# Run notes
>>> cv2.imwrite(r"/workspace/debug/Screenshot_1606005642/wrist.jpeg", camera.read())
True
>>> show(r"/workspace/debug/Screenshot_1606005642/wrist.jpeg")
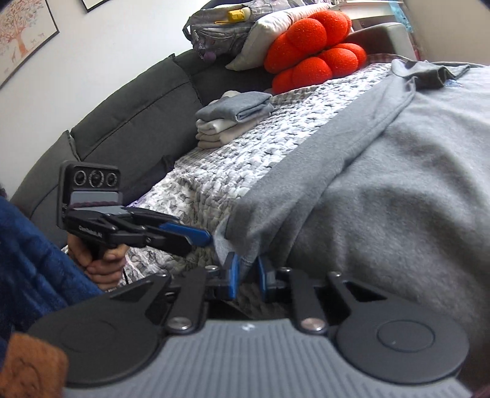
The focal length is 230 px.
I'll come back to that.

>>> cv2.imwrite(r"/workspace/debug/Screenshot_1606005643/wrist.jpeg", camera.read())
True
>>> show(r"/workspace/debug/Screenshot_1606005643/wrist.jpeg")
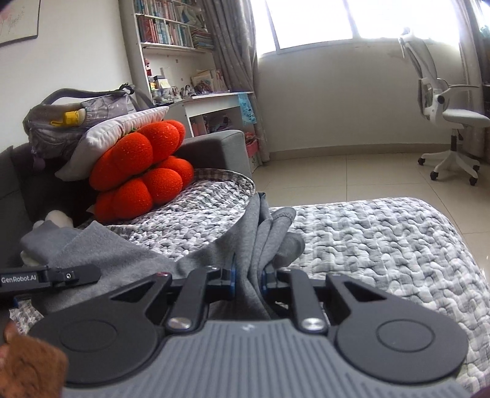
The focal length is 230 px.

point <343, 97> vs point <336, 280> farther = Point <343, 97>
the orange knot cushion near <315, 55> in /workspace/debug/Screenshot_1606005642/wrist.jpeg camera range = 61.3 cm
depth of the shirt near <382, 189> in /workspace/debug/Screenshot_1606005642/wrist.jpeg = 12.3 cm
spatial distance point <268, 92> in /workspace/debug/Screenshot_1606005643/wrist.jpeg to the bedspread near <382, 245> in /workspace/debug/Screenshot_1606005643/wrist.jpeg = 208.3 cm
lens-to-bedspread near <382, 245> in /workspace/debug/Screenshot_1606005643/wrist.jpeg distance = 26.5 cm
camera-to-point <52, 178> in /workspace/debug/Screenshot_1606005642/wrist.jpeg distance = 71.4 cm
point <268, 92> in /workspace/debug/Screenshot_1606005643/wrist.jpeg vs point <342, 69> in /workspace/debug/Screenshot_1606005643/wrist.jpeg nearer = Point <342, 69> in /workspace/debug/Screenshot_1606005643/wrist.jpeg
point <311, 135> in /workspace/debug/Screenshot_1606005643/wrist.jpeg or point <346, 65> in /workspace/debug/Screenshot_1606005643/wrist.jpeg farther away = Point <311, 135> in /workspace/debug/Screenshot_1606005643/wrist.jpeg
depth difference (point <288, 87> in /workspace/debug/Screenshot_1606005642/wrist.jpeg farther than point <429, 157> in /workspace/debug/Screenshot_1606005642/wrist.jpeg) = 54.0 cm
